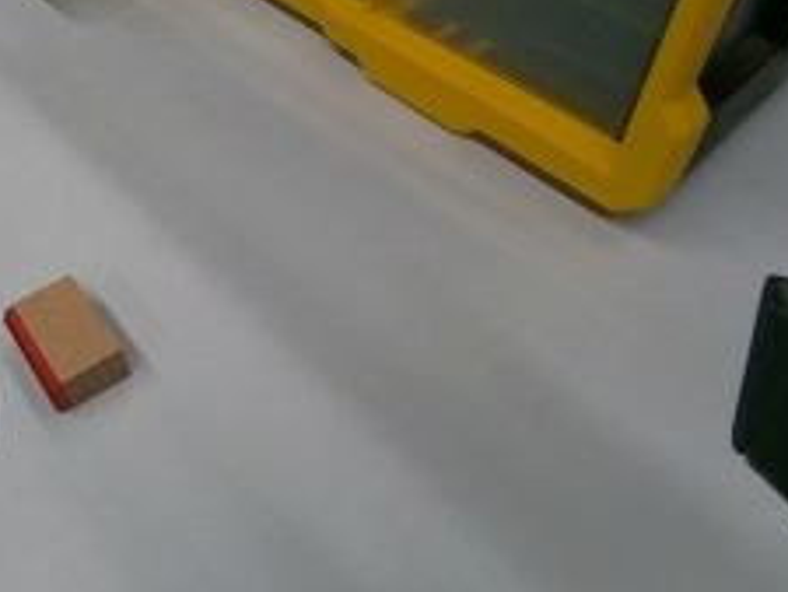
**Question:** Tell me how long the small wooden block is, end to end. Round it. Reply in plain English.
**Answer:** About 4 cm, I think.

